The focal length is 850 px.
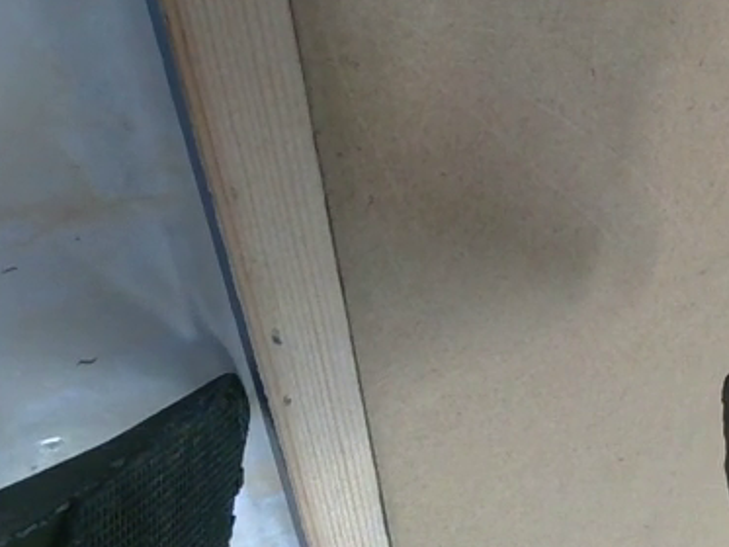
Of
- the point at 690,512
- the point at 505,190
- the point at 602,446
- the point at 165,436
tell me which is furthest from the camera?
the point at 690,512

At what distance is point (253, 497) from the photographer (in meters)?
0.17

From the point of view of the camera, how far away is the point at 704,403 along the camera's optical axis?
198 millimetres

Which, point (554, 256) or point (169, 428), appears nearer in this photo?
point (169, 428)

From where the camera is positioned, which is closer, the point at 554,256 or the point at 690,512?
the point at 554,256

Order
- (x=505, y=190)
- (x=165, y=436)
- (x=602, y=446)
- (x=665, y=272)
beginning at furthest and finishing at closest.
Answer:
1. (x=602, y=446)
2. (x=665, y=272)
3. (x=505, y=190)
4. (x=165, y=436)

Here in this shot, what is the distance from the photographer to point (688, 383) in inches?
7.52

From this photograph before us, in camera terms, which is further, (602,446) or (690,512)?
(690,512)

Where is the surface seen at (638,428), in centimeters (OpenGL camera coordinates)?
(6.5, -3.7, -19.3)

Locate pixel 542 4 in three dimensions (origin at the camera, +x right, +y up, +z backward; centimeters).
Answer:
(2.8, 4.2, -12.9)

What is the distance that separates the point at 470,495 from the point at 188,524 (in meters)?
0.08

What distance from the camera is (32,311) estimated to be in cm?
13.6

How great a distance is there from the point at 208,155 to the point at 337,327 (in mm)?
38

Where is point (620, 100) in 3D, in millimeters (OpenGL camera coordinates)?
(45, 30, -143)

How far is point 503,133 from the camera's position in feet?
0.46

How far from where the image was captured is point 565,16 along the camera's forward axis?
0.13 meters

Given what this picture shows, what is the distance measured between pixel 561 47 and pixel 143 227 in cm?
7.2

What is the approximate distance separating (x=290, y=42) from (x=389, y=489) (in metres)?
0.10

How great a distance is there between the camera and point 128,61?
0.12 meters

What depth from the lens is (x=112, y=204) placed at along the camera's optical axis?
0.430 ft

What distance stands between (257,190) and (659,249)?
0.273 feet

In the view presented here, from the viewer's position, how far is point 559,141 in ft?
0.47

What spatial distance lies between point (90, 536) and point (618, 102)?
105 millimetres
